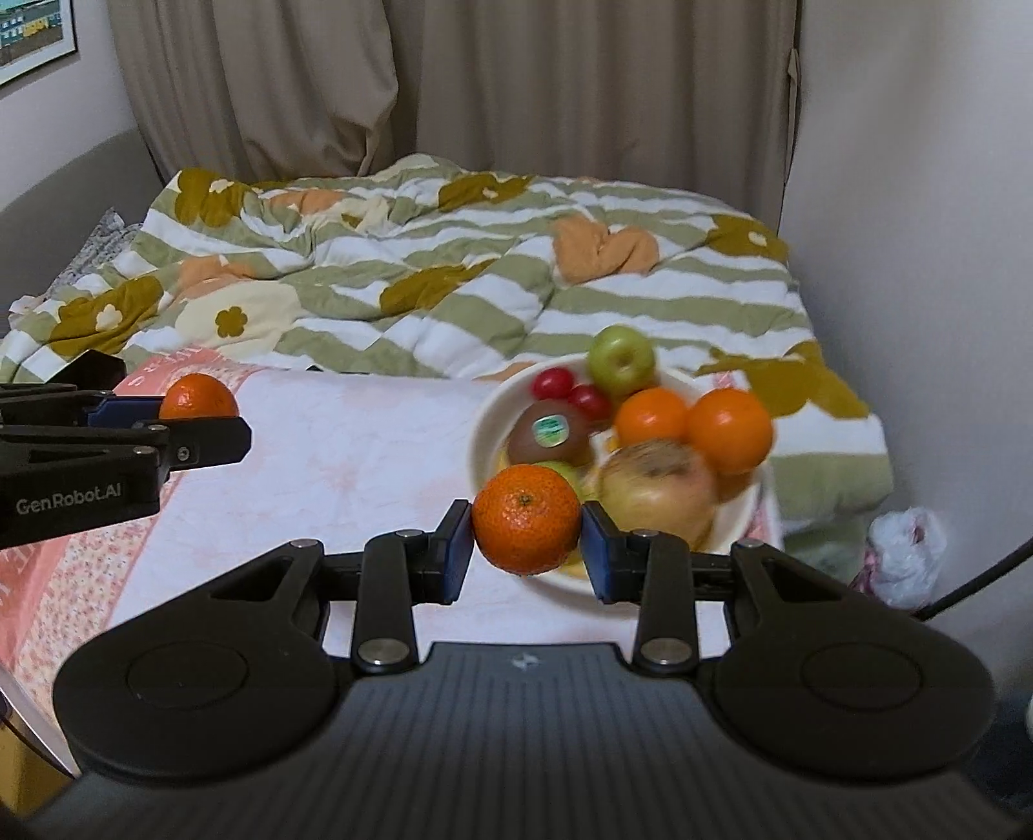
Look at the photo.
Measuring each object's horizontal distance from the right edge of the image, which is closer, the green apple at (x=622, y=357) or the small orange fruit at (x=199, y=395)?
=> the green apple
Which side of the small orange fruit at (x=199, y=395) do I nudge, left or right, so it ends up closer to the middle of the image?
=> left
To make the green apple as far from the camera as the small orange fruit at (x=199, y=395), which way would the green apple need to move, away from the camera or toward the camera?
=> toward the camera
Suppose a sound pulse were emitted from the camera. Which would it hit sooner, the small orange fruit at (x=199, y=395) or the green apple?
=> the small orange fruit
